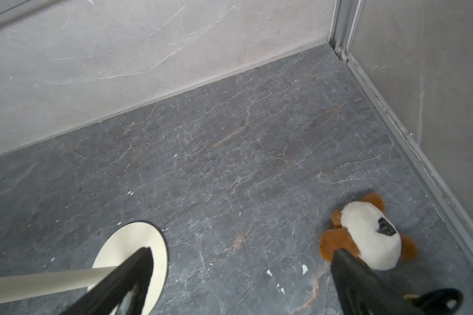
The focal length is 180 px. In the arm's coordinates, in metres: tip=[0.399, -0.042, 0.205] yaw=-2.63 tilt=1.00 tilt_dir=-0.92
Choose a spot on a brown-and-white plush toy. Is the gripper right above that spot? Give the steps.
Brown-and-white plush toy: pixel (363, 233)
Going straight down, the gripper lands at: (274, 261)
Gap right in the picture: about 0.111 m
Gap up in the picture: about 0.027 m
Picture right, in the arm's axes = (cos(yaw), sin(yaw)) = (cos(-2.63), sin(-2.63)) = (-0.872, -0.490)
Picture up, in the arm's axes = (-sin(yaw), cos(yaw)) = (0.490, -0.872)
Move = gap right * picture right + gap up * picture up = 0.111 * (-0.872, -0.490) + 0.027 * (0.490, -0.872) = (-0.084, -0.078) m
New position = tip + move = (0.399, -0.042) + (-0.084, -0.078) = (0.315, -0.120) m
Length of the move = sqrt((-0.084)^2 + (-0.078)^2) = 0.115 m
Lined up (within 0.02 m)? 0.115 >= 0.02, so no
